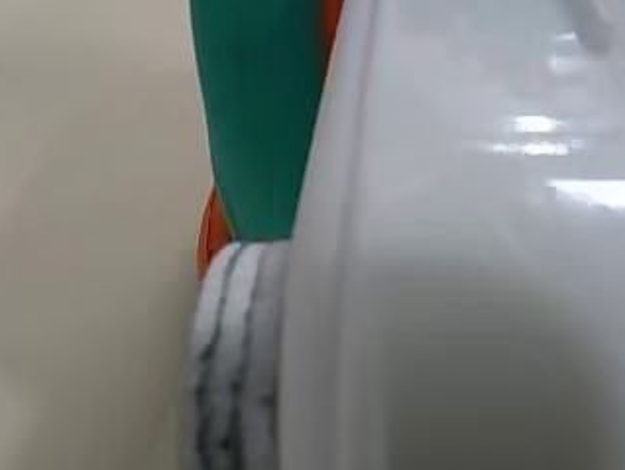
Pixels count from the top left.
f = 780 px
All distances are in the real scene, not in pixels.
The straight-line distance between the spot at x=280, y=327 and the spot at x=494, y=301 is 2 cm.
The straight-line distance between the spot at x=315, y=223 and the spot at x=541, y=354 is 2 cm.
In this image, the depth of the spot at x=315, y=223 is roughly 7 cm.
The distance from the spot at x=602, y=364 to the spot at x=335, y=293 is 2 cm.
